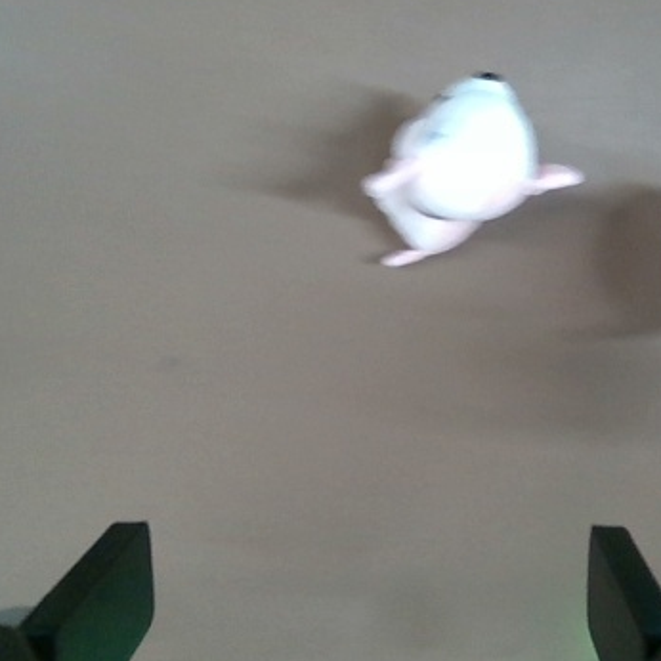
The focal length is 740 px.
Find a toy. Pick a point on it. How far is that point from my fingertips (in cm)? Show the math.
Where the fingertips would meet: pixel (370, 569), depth ≈ 16.4 cm
Toy: pixel (463, 167), depth ≈ 55.0 cm
Ahead = object depth - fingertip depth = 55.0 - 16.4 = 38.6 cm
Right of the fingertips ≈ 4.5 cm
Down from the fingertips ≈ -15.3 cm
Straight-line distance = √(ahead² + right² + down²) = √(38.6² + 4.5² + (-15.3)²) = 41.8 cm
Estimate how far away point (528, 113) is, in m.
0.722
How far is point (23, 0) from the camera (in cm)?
60.0
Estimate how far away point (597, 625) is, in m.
0.142
